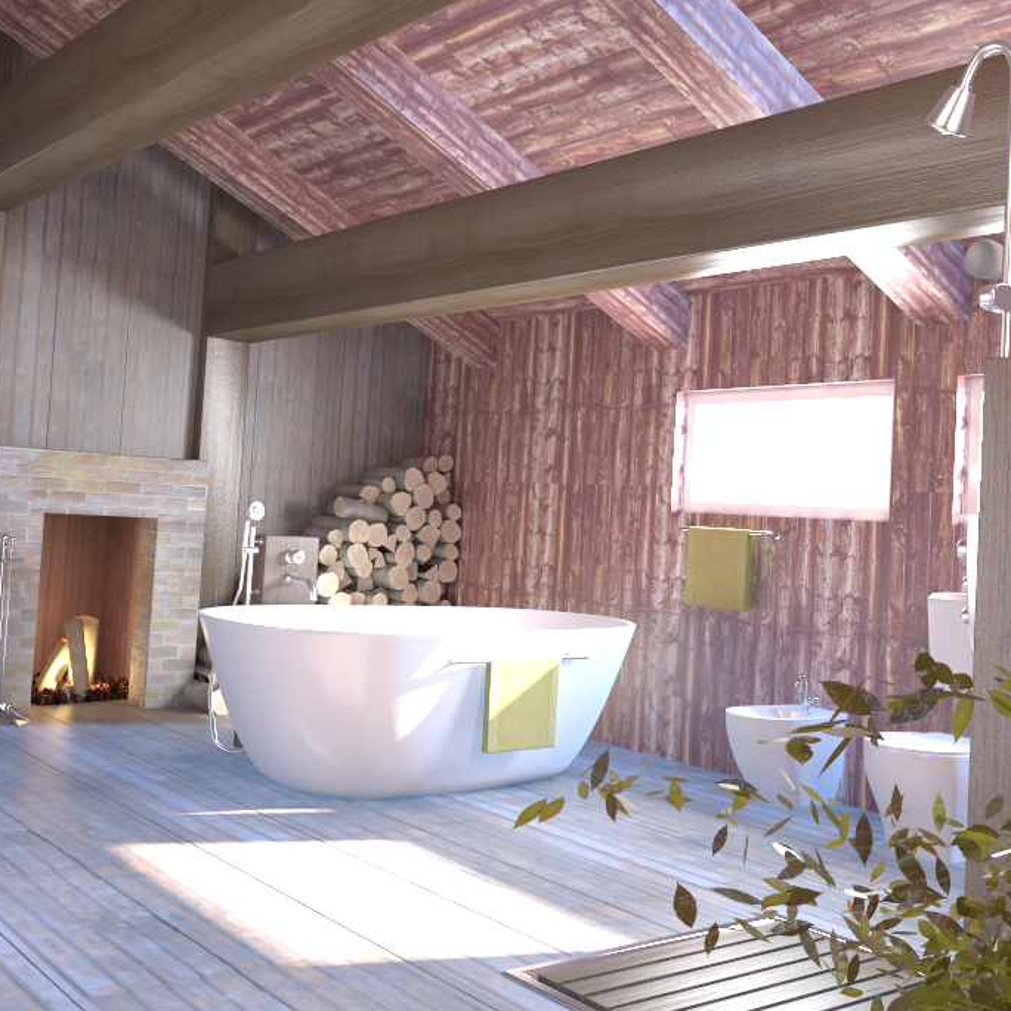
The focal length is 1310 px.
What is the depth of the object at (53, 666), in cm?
711.0
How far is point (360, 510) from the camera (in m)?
7.337
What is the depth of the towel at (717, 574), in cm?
592.7
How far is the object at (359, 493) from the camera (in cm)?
760.8
